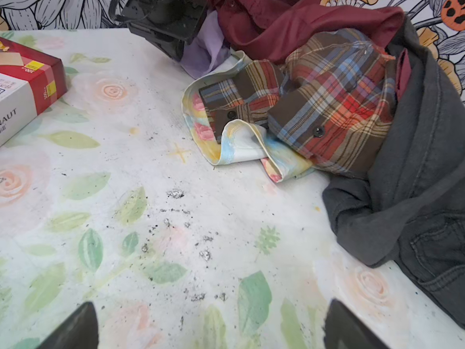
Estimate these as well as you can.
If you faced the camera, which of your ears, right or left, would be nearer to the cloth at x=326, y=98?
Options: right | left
left
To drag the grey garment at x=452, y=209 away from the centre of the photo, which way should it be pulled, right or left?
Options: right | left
right
